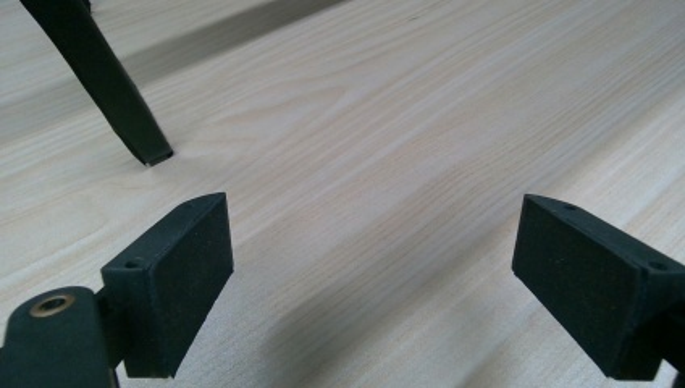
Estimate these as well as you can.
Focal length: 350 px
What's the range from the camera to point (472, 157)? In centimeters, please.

18.6 centimeters

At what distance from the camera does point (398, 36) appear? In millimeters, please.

271 millimeters

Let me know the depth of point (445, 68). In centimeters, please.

24.0 centimeters

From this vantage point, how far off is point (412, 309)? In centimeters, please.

13.7 centimeters

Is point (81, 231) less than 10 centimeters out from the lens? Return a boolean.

false

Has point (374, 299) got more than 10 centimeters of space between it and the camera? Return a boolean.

true

